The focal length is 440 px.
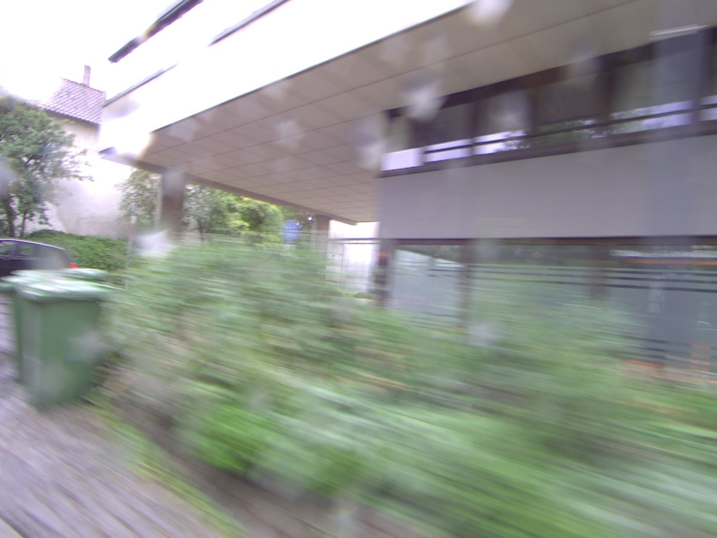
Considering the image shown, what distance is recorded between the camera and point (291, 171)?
691 inches

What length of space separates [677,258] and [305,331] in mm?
3128

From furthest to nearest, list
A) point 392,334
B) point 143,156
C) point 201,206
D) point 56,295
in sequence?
1. point 201,206
2. point 143,156
3. point 56,295
4. point 392,334

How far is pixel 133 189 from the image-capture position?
24.8 metres

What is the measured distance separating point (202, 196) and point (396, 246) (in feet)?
68.3

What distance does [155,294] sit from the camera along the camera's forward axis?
400 cm

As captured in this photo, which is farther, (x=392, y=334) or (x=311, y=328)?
(x=311, y=328)

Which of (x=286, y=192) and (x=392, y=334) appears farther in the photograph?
(x=286, y=192)

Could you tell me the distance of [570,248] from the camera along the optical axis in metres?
8.93

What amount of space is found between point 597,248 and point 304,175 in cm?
1256

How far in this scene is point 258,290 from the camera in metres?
3.40

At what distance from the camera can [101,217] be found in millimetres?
25971

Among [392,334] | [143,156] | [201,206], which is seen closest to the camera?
[392,334]

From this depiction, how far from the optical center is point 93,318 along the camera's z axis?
396 centimetres

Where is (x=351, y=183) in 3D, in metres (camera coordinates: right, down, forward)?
(-0.31, -3.41, 18.40)

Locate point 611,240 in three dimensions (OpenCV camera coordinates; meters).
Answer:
(4.23, -0.45, 7.36)

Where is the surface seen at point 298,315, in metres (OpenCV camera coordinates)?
(-0.46, 0.35, 3.41)

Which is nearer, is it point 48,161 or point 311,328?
point 311,328

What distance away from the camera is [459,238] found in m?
9.29

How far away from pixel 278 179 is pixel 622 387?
1664cm

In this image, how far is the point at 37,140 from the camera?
19.6m

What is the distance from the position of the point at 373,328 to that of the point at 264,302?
131 centimetres

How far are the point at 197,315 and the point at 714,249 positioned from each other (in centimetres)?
714
